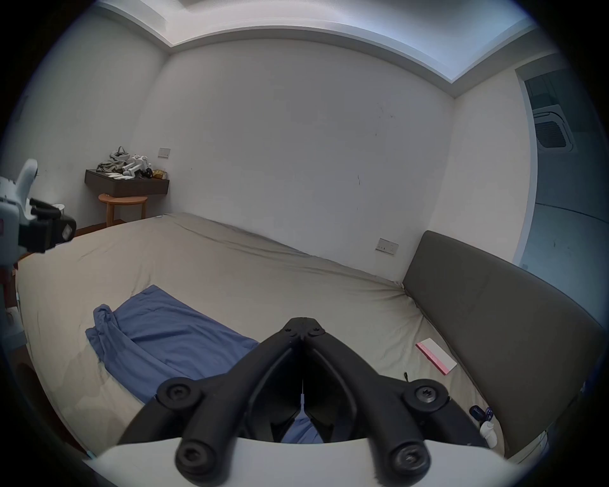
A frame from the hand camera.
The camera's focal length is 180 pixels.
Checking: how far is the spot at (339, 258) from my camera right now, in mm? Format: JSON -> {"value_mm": 1365}
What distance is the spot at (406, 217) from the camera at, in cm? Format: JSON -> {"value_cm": 124.4}
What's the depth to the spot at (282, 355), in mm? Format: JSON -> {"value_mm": 72}
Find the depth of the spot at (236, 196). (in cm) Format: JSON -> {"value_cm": 131.4}
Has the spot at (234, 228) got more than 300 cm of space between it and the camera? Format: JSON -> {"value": false}
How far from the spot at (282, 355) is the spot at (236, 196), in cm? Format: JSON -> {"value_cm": 141.1}
